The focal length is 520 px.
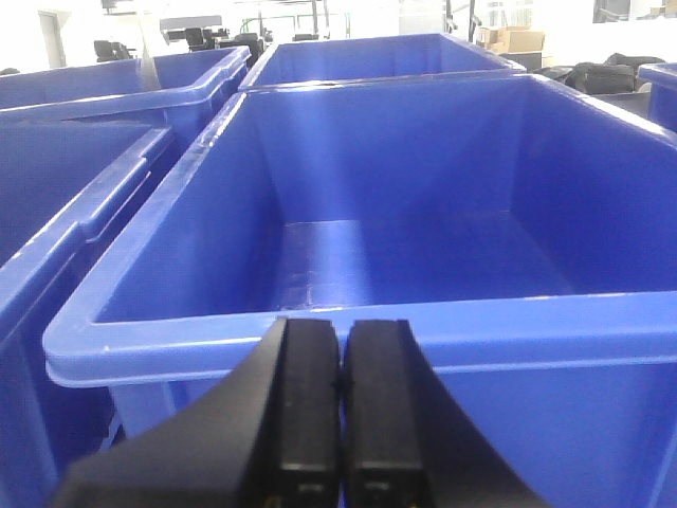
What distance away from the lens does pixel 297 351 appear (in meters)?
0.104

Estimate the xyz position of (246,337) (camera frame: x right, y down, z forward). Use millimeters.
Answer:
(-29, 38, 190)

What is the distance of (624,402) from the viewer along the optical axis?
0.206 m

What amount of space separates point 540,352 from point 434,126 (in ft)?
1.469

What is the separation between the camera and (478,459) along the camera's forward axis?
0.071 metres

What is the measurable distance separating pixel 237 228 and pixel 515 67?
1.264 ft

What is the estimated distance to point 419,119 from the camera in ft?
1.959

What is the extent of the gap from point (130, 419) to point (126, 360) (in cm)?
3.6

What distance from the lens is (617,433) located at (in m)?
0.215

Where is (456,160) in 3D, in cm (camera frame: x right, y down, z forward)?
(15.2, -8.2, 61.3)

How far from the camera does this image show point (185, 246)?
0.327m

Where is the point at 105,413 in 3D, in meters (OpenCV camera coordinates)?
(-0.129, 0.106, 0.308)

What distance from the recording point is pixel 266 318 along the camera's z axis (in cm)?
19.8

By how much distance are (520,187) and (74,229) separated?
1.531ft

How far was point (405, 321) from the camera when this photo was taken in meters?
0.119

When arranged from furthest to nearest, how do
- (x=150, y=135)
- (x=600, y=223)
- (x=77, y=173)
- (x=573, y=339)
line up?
1. (x=77, y=173)
2. (x=150, y=135)
3. (x=600, y=223)
4. (x=573, y=339)

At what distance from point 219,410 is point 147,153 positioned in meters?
0.381

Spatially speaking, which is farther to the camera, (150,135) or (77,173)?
(77,173)

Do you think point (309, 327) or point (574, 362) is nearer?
point (309, 327)

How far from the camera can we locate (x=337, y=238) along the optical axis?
1.974ft

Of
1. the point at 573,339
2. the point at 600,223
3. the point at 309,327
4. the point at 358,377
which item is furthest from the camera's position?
the point at 600,223

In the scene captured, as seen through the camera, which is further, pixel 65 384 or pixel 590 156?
pixel 590 156

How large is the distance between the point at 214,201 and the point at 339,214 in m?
0.261
